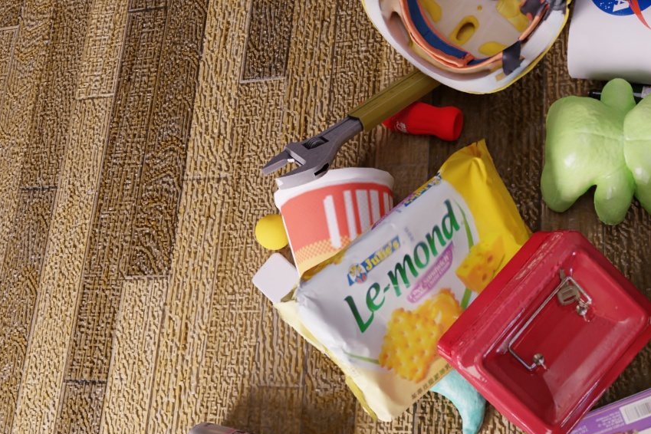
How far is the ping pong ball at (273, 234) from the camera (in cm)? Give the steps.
Opposite edges: (271, 214), (271, 250)
Actual size across the line of sight ≈ 4.0 cm
Size in pixels = 250 - 214 = 36 px
Focal length ≈ 700 px
Distance from the camera = focal length × actual size / size in pixels = 700 × 4.0 / 36 = 77.8 cm
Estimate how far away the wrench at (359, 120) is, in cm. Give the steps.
Opposite edges: (277, 178), (440, 82)
Actual size across the line of sight ≈ 19.5 cm
Size in pixels = √((440 - 277)² + (178 - 82)²) = 189 px
Distance from the camera = focal length × actual size / size in pixels = 700 × 19.5 / 189 = 72.2 cm
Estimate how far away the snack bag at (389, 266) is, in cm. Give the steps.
Opposite edges: (298, 334), (495, 164)
Actual size across the line of sight ≈ 24.1 cm
Size in pixels = √((495 - 298)² + (334 - 164)²) = 260 px
Distance from the camera = focal length × actual size / size in pixels = 700 × 24.1 / 260 = 64.9 cm
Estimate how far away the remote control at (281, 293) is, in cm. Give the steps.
Opposite edges: (258, 269), (328, 353)
Actual size across the line of sight ≈ 12.0 cm
Size in pixels = √((328 - 258)² + (353 - 269)²) = 109 px
Distance from the camera = focal length × actual size / size in pixels = 700 × 12.0 / 109 = 77.1 cm
